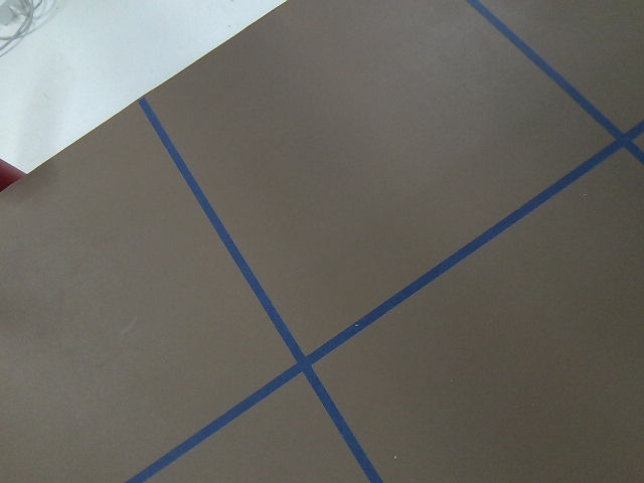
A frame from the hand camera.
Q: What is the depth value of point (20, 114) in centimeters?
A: 74.1 cm
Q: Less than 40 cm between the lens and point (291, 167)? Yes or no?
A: No
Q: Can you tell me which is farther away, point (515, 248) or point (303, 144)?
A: Point (303, 144)
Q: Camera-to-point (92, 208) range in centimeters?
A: 56.0 cm
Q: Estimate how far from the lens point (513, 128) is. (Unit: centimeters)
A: 50.5 cm
